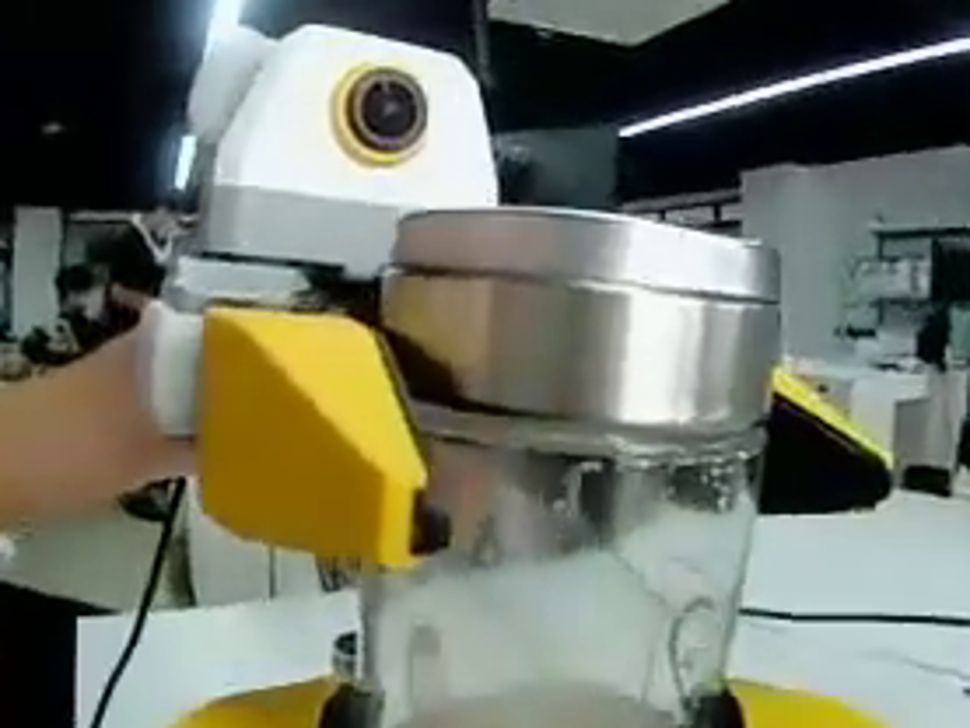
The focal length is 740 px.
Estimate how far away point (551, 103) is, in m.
5.000
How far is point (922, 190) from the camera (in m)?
5.032
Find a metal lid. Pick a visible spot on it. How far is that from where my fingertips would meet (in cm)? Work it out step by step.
Where the fingertips would meet: at (590, 657), depth ≈ 12.8 cm
Metal lid: at (576, 246), depth ≈ 7.7 cm
Forward = object depth - fingertip depth = 7.7 - 12.8 = -5.1 cm
Right of the fingertips ≈ -0.6 cm
Down from the fingertips ≈ -6.7 cm
Distance = √(forward² + right² + down²) = √((-5.1)² + (-0.6)² + (-6.7)²) = 8.4 cm
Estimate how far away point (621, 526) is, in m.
0.079
